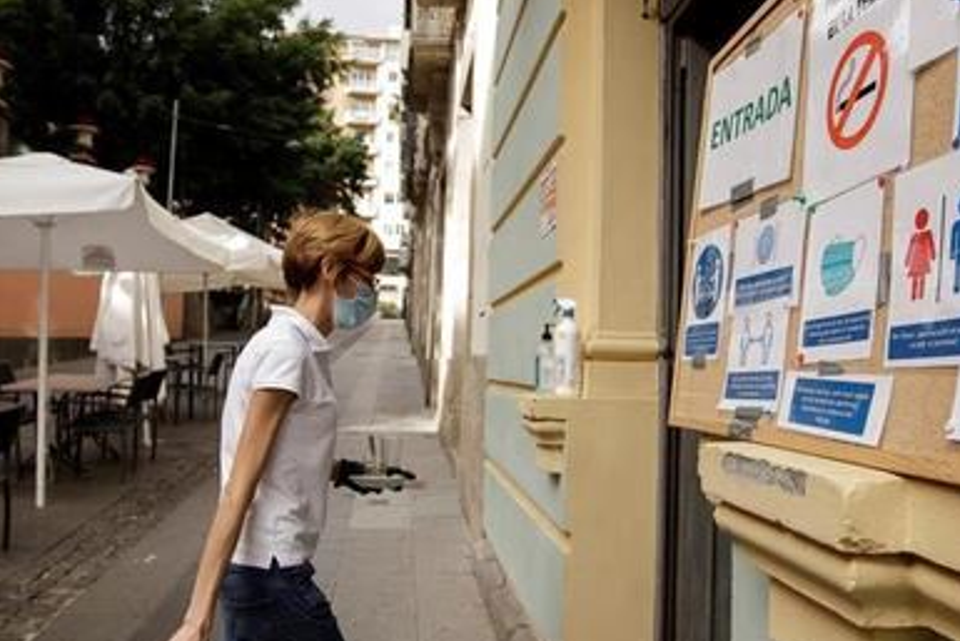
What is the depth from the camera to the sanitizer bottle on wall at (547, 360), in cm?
385.3
